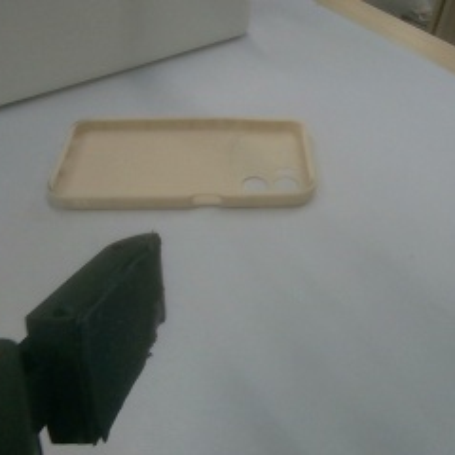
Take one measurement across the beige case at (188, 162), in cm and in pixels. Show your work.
Physical size ≈ 17.1 cm
Opposite edges: (59, 165), (311, 161)
Apparent size = √((311 − 59)² + (165 − 161)²) = 252 px
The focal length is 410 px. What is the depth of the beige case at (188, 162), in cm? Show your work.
Depth = focal length × physical size ÷ apparent size = 410 × 17.1 ÷ 252 = 27.8 cm
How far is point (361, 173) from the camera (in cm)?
29.2
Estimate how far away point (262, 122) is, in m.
0.312
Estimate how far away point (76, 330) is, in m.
0.063
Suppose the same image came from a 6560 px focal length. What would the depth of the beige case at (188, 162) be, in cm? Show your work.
Depth = focal length × physical size ÷ apparent size = 6560 × 17.1 ÷ 252 = 445.1 cm
